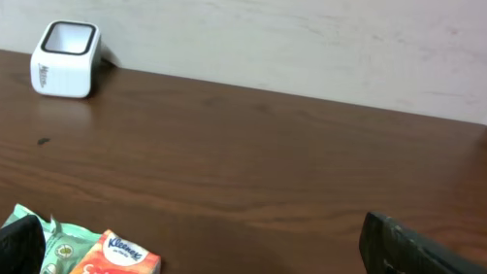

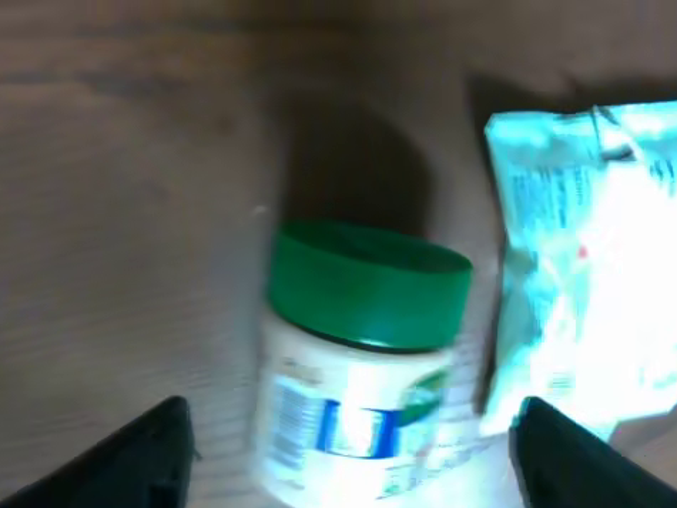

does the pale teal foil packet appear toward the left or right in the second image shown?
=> Right
